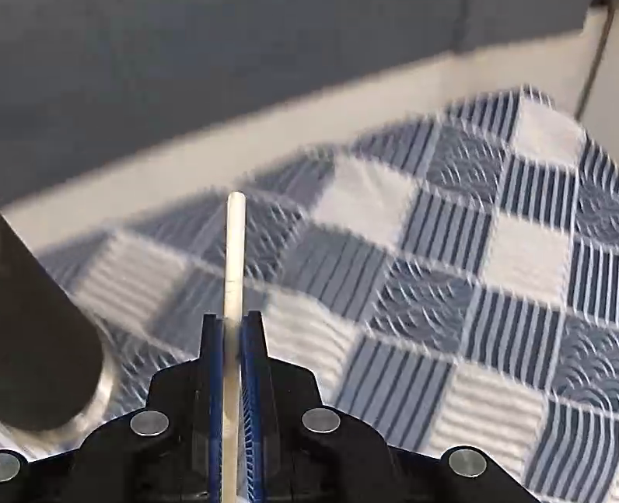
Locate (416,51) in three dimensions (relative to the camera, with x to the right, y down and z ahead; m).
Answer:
(0.119, -0.205, 0.466)

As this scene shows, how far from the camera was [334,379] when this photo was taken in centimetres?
32.2

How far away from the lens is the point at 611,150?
0.664 m

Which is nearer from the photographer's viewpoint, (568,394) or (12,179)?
(568,394)

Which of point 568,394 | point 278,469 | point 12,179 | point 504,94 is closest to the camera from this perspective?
point 278,469

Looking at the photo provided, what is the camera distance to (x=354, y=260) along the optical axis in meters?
0.370

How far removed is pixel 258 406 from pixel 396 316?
268mm

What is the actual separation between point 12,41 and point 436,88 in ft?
1.441

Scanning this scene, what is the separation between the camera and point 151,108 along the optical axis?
39.1 cm

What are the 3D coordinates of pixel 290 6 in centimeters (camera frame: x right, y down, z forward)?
(-1.0, -20.5, 36.6)

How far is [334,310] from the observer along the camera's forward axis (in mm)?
349

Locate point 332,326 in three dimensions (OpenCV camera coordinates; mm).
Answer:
(17, 54, 342)

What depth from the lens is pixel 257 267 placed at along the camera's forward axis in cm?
36.9

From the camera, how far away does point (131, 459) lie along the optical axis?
0.068m

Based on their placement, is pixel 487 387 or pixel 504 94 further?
pixel 504 94

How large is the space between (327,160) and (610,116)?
0.537 metres

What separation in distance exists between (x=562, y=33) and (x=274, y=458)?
26.00 inches

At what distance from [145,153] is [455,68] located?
357mm

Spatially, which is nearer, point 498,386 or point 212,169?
point 498,386

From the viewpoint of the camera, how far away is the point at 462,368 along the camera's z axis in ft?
1.054

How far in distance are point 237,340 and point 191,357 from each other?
23.0cm

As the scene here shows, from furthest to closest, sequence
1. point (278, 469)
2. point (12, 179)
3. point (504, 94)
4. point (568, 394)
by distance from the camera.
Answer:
point (504, 94), point (12, 179), point (568, 394), point (278, 469)

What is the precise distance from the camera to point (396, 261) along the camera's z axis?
369 millimetres
